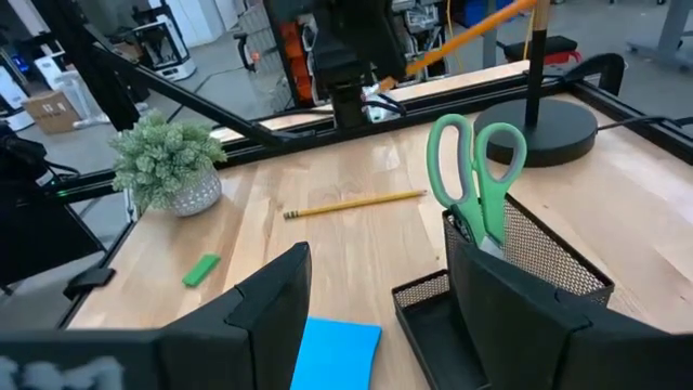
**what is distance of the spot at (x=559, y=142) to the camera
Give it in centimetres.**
42.9 cm

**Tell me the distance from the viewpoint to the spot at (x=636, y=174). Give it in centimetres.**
39.3 cm

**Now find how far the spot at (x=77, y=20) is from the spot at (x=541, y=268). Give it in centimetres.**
63.4 cm

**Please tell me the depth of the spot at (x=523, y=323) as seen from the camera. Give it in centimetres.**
7.0 cm

